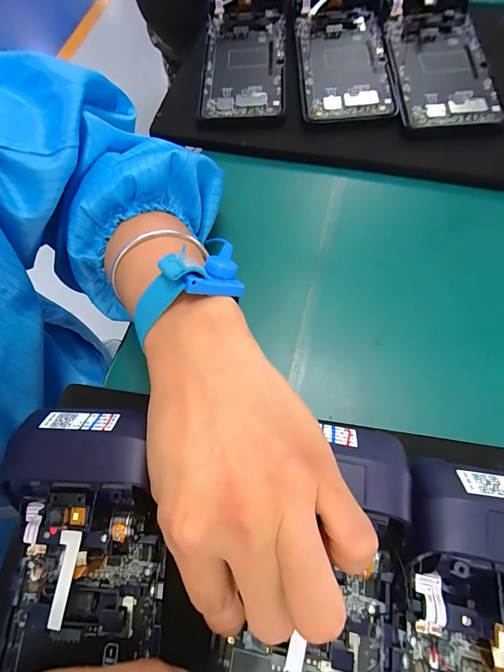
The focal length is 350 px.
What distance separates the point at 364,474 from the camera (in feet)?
0.511

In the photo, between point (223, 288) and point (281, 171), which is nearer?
point (223, 288)

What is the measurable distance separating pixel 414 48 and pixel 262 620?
0.442m

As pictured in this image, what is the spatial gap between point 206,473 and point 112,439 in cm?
6.6

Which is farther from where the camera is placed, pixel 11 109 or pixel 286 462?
pixel 11 109

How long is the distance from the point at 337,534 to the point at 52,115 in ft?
0.883

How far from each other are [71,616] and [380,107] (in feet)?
1.335

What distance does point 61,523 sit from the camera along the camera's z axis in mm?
154

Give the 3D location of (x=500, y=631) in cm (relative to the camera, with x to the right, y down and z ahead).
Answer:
(10.1, 12.3, 15.0)

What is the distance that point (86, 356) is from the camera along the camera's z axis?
330mm

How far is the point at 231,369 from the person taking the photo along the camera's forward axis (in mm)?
152

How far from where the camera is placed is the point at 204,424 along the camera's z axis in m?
0.135

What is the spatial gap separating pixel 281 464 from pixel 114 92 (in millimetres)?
295

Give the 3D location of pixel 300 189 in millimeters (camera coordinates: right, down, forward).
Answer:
(43, -137, 333)

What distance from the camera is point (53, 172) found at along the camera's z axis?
0.196 m

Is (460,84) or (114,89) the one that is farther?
(460,84)

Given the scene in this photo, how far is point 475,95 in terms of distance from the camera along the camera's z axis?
0.301 m

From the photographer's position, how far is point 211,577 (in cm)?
12.7

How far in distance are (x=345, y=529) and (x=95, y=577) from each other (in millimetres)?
139

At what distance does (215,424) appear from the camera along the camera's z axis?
13.5 cm

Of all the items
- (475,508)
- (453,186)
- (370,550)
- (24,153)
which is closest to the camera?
(370,550)

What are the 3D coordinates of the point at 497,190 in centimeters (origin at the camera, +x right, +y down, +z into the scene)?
(18.8, -11.2, 28.7)

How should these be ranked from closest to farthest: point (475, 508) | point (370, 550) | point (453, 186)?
point (370, 550) → point (475, 508) → point (453, 186)
